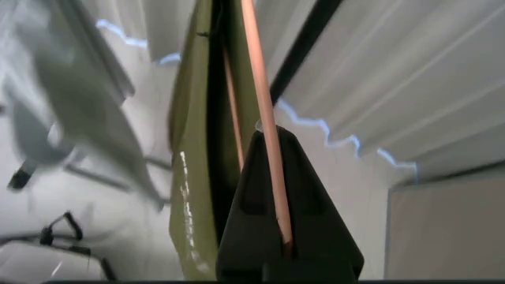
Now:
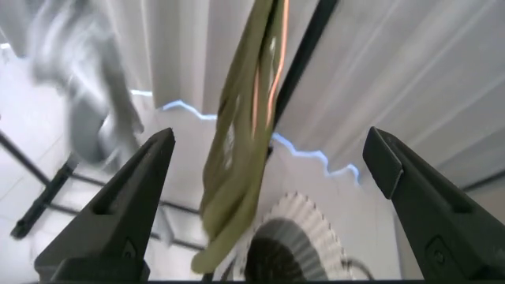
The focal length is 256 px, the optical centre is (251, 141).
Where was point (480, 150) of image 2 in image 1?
[491, 137]
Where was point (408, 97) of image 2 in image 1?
[425, 75]
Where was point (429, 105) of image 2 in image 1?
[446, 86]
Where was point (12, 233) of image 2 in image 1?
[10, 184]
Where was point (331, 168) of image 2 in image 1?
[332, 138]
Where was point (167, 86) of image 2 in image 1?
[163, 39]
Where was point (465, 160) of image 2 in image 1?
[472, 145]
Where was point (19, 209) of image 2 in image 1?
[14, 162]
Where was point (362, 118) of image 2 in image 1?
[371, 93]
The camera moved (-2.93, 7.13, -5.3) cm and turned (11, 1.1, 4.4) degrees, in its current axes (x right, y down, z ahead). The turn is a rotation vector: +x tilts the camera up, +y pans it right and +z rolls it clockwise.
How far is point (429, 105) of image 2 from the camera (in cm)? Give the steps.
In image 1: (446, 86)
Lens distortion: small
With the camera's turn undone = (446, 86) rotated by (-11, -1.1, -4.4) degrees = (430, 122)
Parallax in y = 122 - 105 = 17 px
Pixels from centre = 122 - 141 = -19 px
Depth = (focal length × move down - pixels from centre × move ahead) / parallax = (256 × 7.13 - (-19) × (-5.3)) / 17 = (1825.28 - 100.7) / 17 = 1724.58 / 17 = 101.4 cm
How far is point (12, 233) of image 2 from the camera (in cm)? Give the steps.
In image 1: (10, 184)
Lens distortion: too large to triangulate
Depth ≈ 92.8 cm
